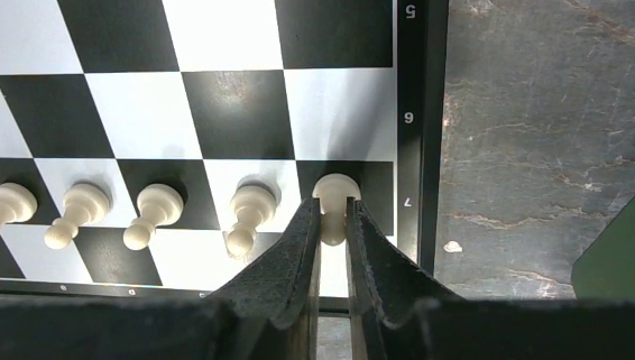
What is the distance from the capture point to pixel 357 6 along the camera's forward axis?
0.12m

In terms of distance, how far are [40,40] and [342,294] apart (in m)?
0.13

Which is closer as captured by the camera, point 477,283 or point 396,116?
point 396,116

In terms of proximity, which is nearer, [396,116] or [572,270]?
[396,116]

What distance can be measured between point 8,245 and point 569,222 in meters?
0.22

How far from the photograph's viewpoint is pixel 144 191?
17.0cm

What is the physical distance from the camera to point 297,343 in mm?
65

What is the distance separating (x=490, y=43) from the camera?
0.14 metres

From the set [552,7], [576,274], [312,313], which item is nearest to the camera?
[312,313]

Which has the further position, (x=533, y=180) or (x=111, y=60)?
(x=533, y=180)

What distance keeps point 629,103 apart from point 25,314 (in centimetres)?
16.5

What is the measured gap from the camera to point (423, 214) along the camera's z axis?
16.3 centimetres

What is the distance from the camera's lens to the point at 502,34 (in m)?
0.14

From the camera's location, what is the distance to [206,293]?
7.99 inches

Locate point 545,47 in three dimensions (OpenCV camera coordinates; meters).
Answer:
(0.068, -0.040, 0.139)

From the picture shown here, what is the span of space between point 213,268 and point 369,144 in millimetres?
86

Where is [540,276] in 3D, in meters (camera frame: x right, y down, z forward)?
(0.090, 0.039, 0.193)

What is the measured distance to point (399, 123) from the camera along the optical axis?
14.4cm

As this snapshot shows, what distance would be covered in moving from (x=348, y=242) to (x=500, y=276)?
0.11m

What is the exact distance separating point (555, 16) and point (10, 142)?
0.18m

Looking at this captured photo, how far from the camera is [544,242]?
0.598 feet

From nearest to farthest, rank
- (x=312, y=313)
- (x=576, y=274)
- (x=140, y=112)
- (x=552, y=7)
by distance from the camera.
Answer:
(x=312, y=313)
(x=552, y=7)
(x=140, y=112)
(x=576, y=274)

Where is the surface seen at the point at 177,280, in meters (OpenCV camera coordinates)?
(-0.056, 0.041, 0.201)
